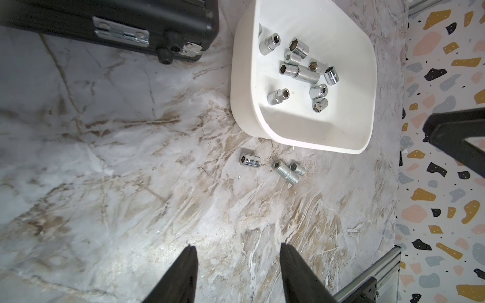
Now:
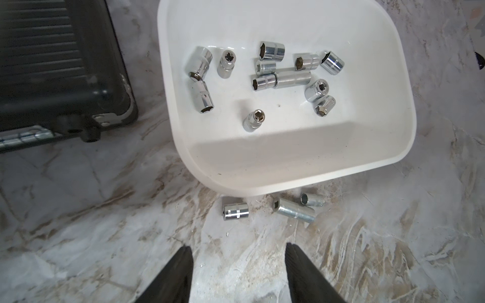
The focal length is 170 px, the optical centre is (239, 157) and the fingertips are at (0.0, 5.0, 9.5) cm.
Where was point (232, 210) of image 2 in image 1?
[250, 159]
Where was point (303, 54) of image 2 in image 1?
[317, 61]
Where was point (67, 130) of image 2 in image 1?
[172, 46]
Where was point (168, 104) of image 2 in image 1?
[253, 56]
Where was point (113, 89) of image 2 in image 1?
[215, 29]
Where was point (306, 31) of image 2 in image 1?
[325, 44]
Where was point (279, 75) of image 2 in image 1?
[300, 69]
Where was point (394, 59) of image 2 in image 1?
[370, 88]
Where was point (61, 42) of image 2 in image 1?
out of view
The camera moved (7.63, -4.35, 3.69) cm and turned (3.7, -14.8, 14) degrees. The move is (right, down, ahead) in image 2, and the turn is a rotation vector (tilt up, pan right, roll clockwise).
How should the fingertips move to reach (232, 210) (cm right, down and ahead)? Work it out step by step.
In image 1: (250, 159)
Lens distortion: small
Without the rotation = (250, 159) rotated by (-3.7, 14.8, -14) degrees = (297, 162)
Shift in x = 297 − 232 = 65 px
Pixels from centre = 297 − 239 = 58 px
Depth = (focal length × move right − pixels from centre × move ahead) / shift = (170 × 7.63 − 58 × 3.69) / 65 = (1297.1 − 214.02) / 65 = 1083.08 / 65 = 16.7 cm
Right of the camera ≈ -0.7 cm
Down from the camera ≈ 4.9 cm
Offset = (right, down, depth) − fingertips = (-0.7, 4.9, 16.7) − (0.0, 5.0, 9.5) = (-0.7, -0.1, 7.2) cm
Is that point where the fingertips would close? no
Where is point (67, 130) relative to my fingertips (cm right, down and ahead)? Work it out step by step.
In image 1: (172, 46)
Lens distortion: small
Without the rotation = (172, 46) rotated by (-3.7, 14.8, -14) degrees = (200, 81)
Shift in x = 200 − 67 = 133 px
Pixels from centre = 200 − 239 = -39 px
Depth = (focal length × move right − pixels from centre × move ahead) / shift = (170 × 7.63 − (-39) × 3.69) / 133 = (1297.1 − (-143.91)) / 133 = 1441.01 / 133 = 10.8 cm
Right of the camera = (x − centre x) × depth / focal length = (67 − 239) × 10.8 / 170 = -10.9 cm
Down from the camera = (y − centre y) × depth / focal length = (130 − 157) × 10.8 / 170 = -1.7 cm
Offset = (right, down, depth) − fingertips = (-10.9, -1.7, 10.8) − (0.0, 5.0, 9.5) = (-10.9, -6.7, 1.3) cm
Is that point where the fingertips would close? no
